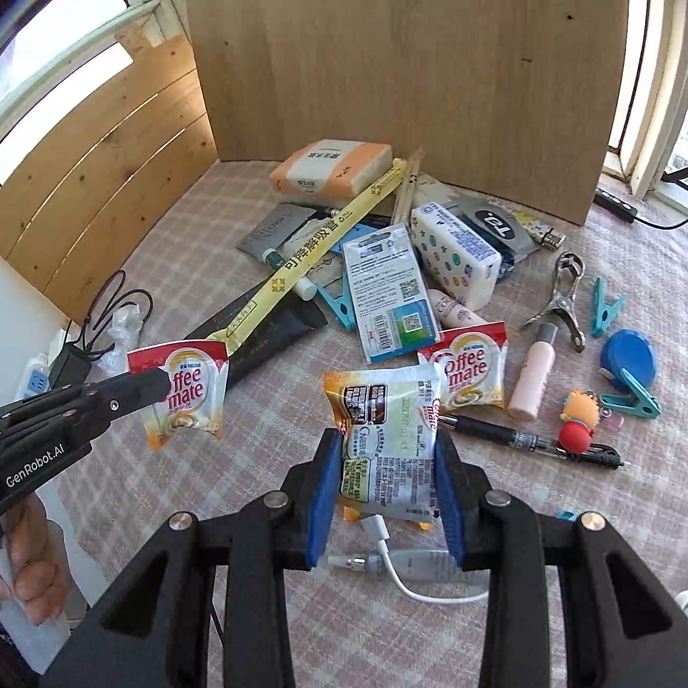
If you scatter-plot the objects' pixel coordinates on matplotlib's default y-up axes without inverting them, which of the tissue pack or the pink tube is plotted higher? the pink tube
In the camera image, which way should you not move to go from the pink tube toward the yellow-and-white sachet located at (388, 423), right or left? right
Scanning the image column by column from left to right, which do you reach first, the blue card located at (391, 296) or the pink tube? the blue card
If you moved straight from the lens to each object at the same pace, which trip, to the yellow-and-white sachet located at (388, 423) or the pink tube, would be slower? the pink tube
